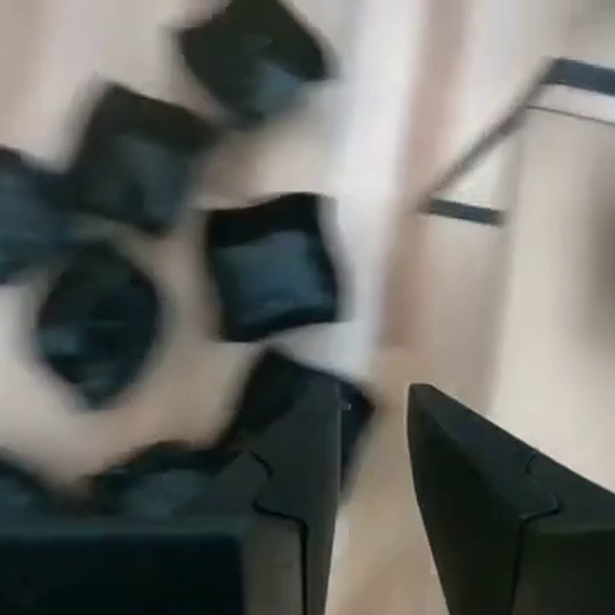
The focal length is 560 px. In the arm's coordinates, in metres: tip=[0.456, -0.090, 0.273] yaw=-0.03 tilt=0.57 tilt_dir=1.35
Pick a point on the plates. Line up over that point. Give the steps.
Plates: pixel (272, 262)
Spot straight below the gripper: (292, 412)
Gap right in the image: about -0.017 m
Gap up in the image: about 0.092 m
Image right, in the arm's axes = (cos(yaw), sin(yaw)) = (cos(-0.03), sin(-0.03)) = (1.000, -0.030)
Image up, in the arm's axes = (-sin(yaw), cos(yaw)) = (0.030, 1.000)
Move = gap right * image right + gap up * image up = -0.017 * (1.000, -0.030) + 0.092 * (0.030, 1.000) = (-0.014, 0.093) m
Goal = tip + move = (0.456, -0.090) + (-0.014, 0.093) = (0.442, 0.003) m
Distance to move = sqrt((-0.014)^2 + 0.093^2) = 0.094 m
Lined up before moving (within 0.02 m)? 0.094 >= 0.02, so no
